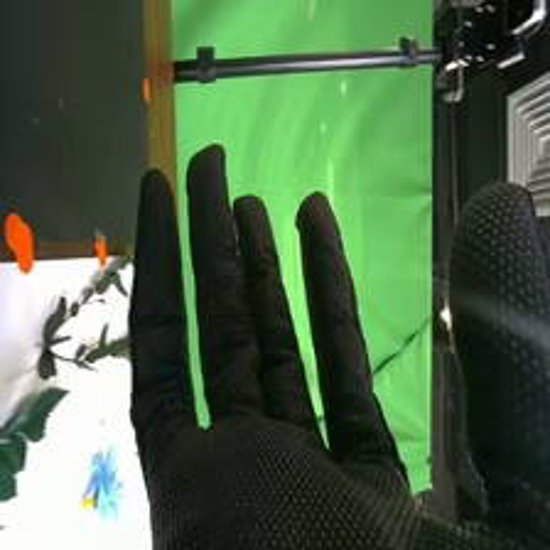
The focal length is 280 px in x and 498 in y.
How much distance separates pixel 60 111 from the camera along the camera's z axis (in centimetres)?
19.0

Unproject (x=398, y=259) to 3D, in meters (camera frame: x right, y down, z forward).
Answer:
(0.547, -0.036, 1.249)

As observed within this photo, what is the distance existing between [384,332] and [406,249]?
0.771 feet

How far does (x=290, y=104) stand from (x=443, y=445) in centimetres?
174.2

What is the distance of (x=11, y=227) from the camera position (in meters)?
0.155

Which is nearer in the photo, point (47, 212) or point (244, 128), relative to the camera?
point (47, 212)

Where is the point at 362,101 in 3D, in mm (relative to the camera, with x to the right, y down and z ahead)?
(395, -451, 1294)

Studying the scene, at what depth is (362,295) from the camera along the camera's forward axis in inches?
49.44

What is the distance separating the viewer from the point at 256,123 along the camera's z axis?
1301 millimetres

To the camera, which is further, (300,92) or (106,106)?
(300,92)

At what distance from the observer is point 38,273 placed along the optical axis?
0.173 meters

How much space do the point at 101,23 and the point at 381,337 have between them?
4.012ft

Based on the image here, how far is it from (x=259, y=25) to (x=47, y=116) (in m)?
1.280

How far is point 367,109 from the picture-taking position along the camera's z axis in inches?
50.80

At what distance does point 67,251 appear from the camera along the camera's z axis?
7.73 inches

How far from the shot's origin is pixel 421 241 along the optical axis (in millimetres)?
1251

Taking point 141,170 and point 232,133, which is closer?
point 141,170
